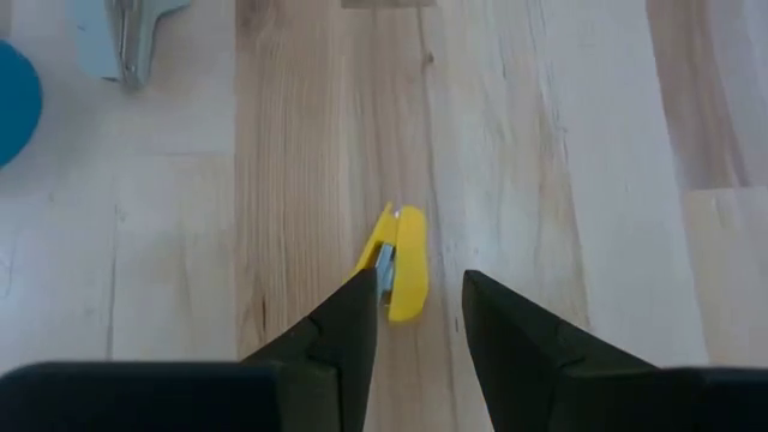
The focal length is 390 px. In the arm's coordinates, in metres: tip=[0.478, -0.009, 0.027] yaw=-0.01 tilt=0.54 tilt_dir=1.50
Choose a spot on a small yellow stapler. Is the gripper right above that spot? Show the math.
Small yellow stapler: pixel (402, 264)
Spot straight below the gripper: (413, 284)
Gap right in the picture ~ -0.003 m
Gap up in the picture ~ 0.007 m
Picture right, in the arm's axes = (cos(yaw), sin(yaw)) = (cos(-0.01), sin(-0.01)) = (1.000, -0.010)
Picture up, in the arm's axes = (-sin(yaw), cos(yaw)) = (0.010, 1.000)
Move = gap right * picture right + gap up * picture up = -0.003 * (1.000, -0.010) + 0.007 * (0.010, 1.000) = (-0.003, 0.007) m
Target = tip + move = (0.478, -0.009) + (-0.003, 0.007) = (0.475, -0.002) m
Distance to move = sqrt((-0.003)**2 + 0.007**2) = 0.008 m
Lined up (within 0.02 m)? 0.008 < 0.02, so yes
